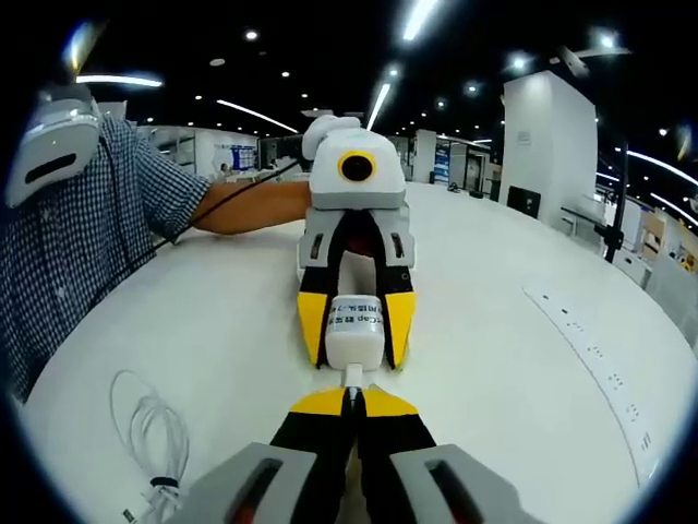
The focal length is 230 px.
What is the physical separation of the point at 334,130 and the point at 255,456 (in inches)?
8.64

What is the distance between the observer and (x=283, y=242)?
35.5 centimetres

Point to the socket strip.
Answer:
[594, 354]

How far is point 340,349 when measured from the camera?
0.440 ft

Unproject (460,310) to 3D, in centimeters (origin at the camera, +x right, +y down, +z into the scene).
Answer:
(10.6, 3.4, 20.7)

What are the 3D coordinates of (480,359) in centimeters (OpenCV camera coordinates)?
(9.9, 6.4, 15.0)

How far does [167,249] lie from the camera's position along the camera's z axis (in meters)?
0.333

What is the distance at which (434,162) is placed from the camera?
5.417 meters

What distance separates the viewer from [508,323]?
0.613 feet

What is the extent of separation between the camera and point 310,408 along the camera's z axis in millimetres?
81

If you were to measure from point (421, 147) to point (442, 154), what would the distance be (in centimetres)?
59.4

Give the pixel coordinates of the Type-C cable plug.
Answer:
[352,379]

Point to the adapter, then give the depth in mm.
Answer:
(353, 330), 131 mm

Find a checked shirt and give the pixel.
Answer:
[76, 240]

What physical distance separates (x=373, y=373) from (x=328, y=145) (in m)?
0.171

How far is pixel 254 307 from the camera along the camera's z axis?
203 mm

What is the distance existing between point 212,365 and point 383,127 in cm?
673.1

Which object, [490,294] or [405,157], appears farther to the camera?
[405,157]

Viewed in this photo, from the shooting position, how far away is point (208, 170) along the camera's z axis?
15.399ft

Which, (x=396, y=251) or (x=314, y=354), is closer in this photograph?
(x=314, y=354)
